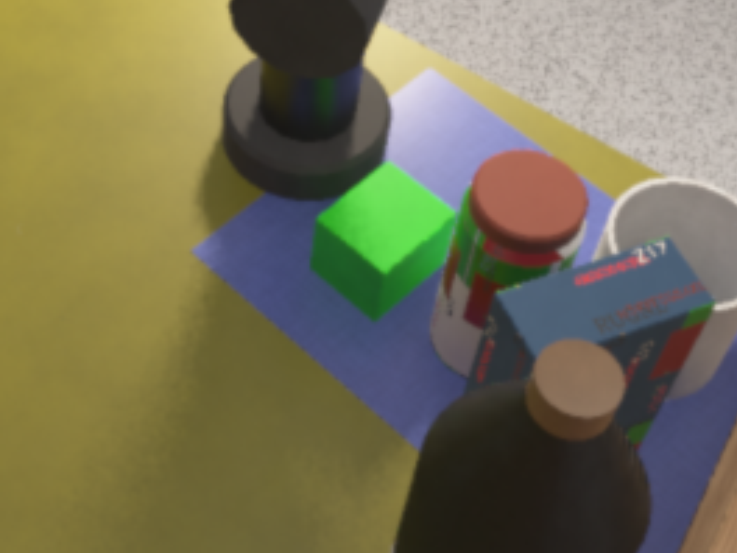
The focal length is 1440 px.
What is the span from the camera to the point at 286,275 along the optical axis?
0.885 metres

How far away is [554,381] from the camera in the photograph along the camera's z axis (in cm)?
49.7

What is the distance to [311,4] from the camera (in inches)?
30.80

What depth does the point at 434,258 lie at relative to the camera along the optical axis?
88.0 cm

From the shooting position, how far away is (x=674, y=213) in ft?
2.814

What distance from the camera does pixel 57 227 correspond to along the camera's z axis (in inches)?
34.90

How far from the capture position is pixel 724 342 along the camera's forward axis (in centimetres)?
82.7

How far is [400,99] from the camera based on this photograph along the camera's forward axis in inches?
38.40
